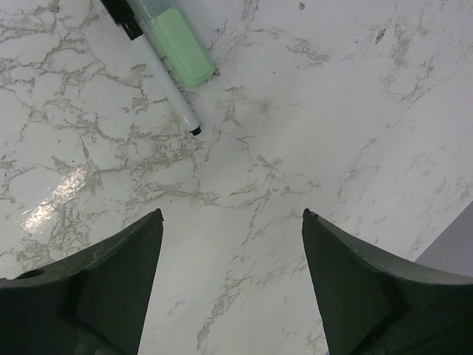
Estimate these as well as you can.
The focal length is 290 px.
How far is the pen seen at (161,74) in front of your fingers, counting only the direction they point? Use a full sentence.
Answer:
The axial distance from the jaws to the pen seen at (161,74) is 9.2 cm.
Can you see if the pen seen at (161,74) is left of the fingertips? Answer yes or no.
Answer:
yes
